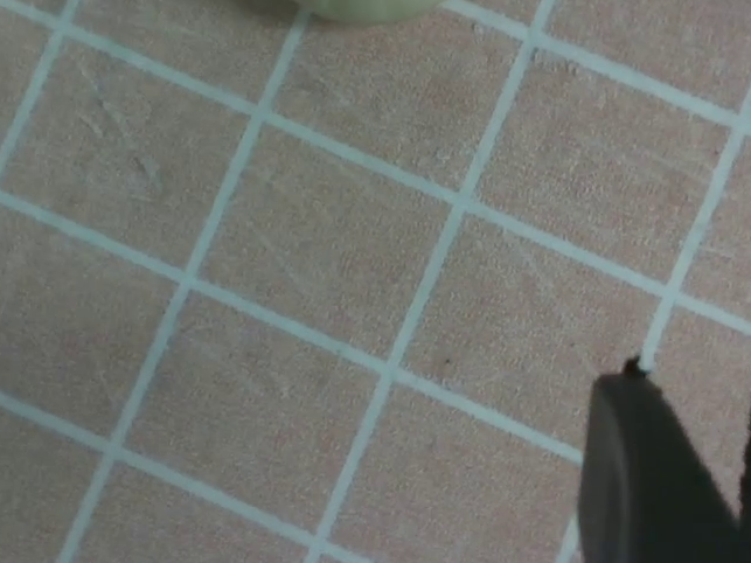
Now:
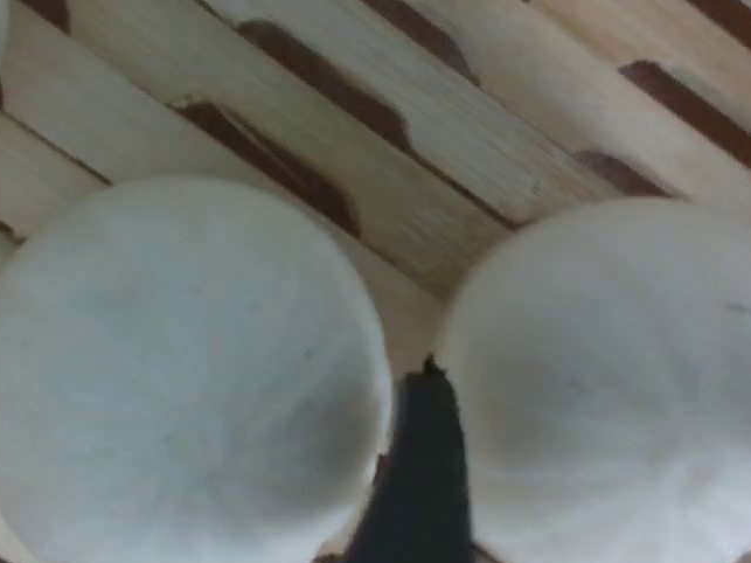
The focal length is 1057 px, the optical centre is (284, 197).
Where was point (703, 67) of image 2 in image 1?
out of view
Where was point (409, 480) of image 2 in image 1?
on the gripper
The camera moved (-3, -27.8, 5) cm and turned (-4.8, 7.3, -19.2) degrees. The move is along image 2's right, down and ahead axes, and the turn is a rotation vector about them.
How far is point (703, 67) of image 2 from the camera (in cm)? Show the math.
Same point in image 1: out of view, so can't triangulate
Estimated depth ≈ 15.6 cm
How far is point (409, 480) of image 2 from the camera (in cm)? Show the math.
Same point in image 1: it moves with the camera, so can't triangulate
Estimated depth ≈ 9.3 cm
